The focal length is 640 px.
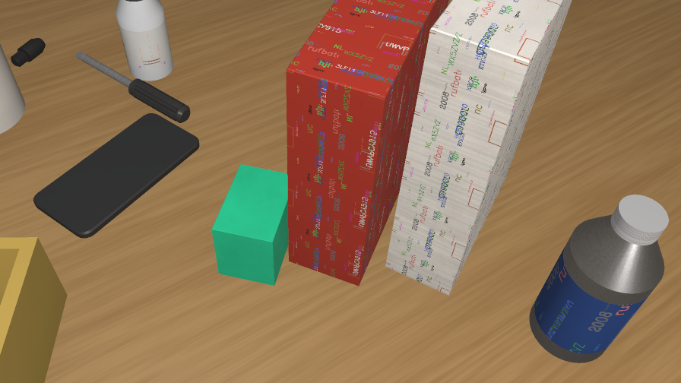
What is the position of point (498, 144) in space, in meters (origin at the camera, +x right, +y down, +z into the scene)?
(0.094, -0.028, 0.382)

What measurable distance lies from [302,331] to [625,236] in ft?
0.78

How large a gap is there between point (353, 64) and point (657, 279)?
0.781ft

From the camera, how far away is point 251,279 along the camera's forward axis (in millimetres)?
508

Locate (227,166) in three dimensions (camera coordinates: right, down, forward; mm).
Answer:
(-104, -23, 589)

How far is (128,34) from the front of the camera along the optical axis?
62.1 cm

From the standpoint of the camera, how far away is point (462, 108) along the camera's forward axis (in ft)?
1.24

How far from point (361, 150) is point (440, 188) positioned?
0.07 meters

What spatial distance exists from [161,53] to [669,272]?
20.28 inches

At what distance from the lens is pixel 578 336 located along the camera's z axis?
0.45m

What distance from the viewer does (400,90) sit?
1.332 feet

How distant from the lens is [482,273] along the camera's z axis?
52.7 cm

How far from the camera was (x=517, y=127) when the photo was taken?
1.494 ft

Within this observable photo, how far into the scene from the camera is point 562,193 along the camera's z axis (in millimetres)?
590

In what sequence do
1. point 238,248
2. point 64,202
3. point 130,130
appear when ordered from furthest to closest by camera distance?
point 130,130 > point 64,202 > point 238,248

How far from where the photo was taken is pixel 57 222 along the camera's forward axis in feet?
1.76

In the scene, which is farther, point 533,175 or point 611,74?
point 611,74

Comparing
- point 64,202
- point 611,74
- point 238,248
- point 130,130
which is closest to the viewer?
point 238,248

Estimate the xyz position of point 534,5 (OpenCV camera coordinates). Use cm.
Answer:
(11.3, -10.8, 37.0)

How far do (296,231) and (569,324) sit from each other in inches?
8.23

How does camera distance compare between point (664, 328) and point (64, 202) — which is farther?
point (64, 202)

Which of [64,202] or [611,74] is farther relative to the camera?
[611,74]

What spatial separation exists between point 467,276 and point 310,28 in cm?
36.2
